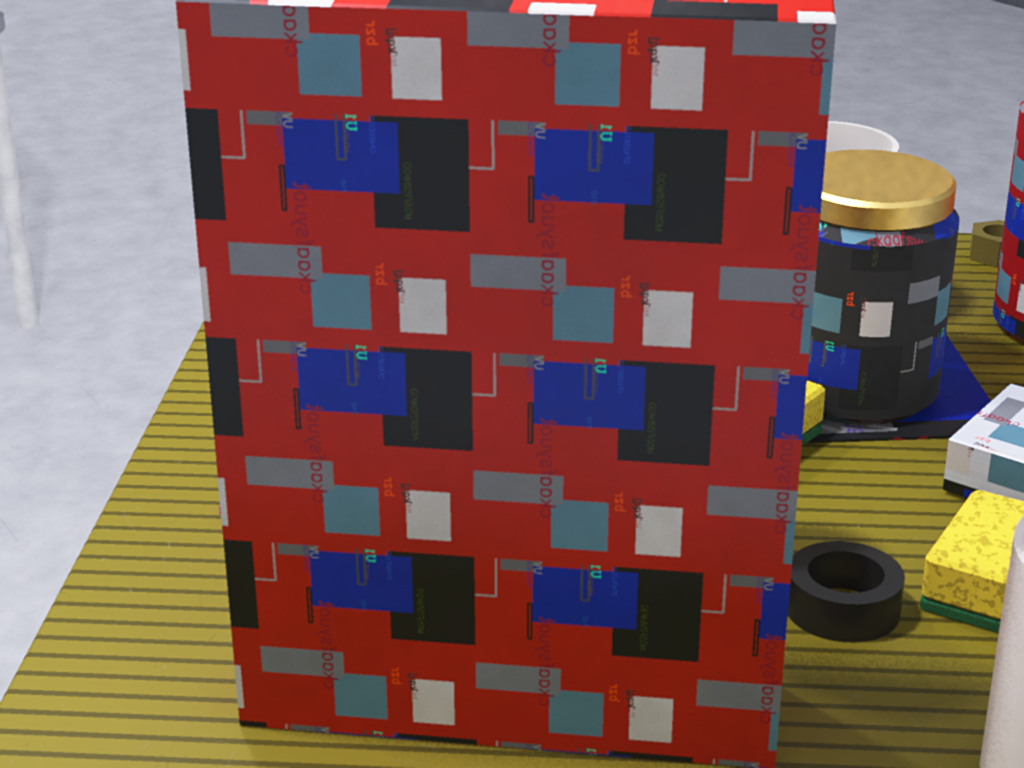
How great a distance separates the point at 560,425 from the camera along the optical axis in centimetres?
60.7

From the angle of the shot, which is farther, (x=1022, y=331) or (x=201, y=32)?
(x=1022, y=331)

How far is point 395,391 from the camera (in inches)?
23.99

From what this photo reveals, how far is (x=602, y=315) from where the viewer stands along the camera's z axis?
586 mm

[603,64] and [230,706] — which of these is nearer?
[603,64]

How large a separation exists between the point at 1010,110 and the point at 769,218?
307.7 centimetres

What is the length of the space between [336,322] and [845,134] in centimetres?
47.8

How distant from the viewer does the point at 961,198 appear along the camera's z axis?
304.6 cm

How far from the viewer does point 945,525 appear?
81.6 centimetres

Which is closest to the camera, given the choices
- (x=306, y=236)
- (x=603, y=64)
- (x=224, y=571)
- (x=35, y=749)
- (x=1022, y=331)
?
(x=603, y=64)

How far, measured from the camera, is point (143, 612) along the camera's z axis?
2.475 feet

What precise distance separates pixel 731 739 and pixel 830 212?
11.79 inches

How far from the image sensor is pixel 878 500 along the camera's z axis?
836 millimetres

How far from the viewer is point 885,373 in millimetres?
879

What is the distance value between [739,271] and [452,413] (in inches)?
4.37

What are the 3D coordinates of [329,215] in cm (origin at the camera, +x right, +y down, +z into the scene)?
(-6.0, -5.5, 58.3)

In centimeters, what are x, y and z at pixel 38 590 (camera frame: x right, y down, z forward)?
(-52.6, 22.9, 197.5)

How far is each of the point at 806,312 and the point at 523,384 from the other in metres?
0.098

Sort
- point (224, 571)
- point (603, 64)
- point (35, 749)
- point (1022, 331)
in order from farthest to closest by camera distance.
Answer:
point (1022, 331), point (224, 571), point (35, 749), point (603, 64)

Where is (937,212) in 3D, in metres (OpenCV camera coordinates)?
(0.204, -0.082, 0.854)

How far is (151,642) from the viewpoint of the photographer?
73.5cm

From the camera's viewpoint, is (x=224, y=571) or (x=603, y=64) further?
(x=224, y=571)

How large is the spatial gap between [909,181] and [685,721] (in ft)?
1.100
